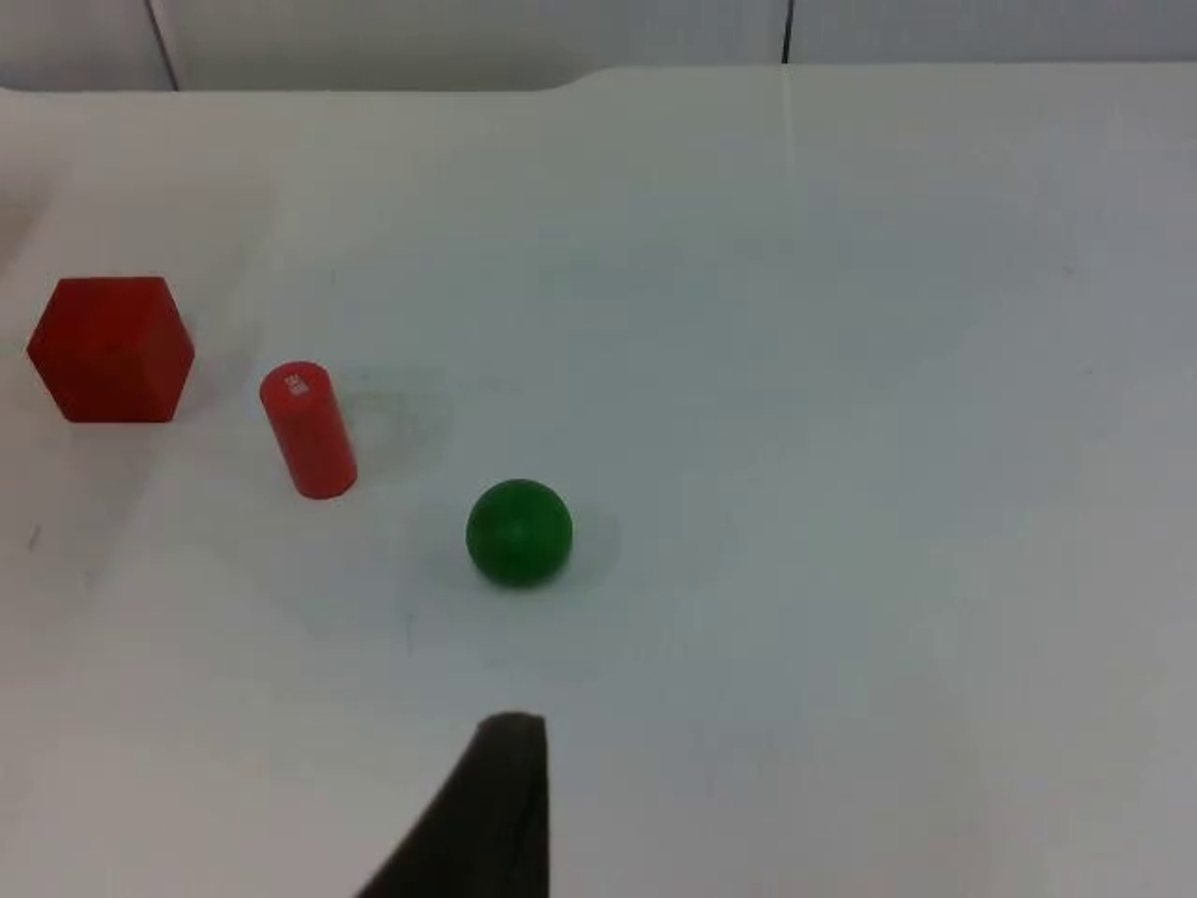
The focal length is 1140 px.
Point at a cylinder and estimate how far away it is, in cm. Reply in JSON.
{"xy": [309, 427], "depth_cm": 47.3}
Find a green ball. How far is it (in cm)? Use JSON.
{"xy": [519, 534], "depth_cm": 45.3}
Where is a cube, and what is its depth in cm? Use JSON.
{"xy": [113, 348], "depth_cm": 50.6}
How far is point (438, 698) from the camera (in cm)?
44.1
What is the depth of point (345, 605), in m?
0.471
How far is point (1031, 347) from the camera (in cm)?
56.0
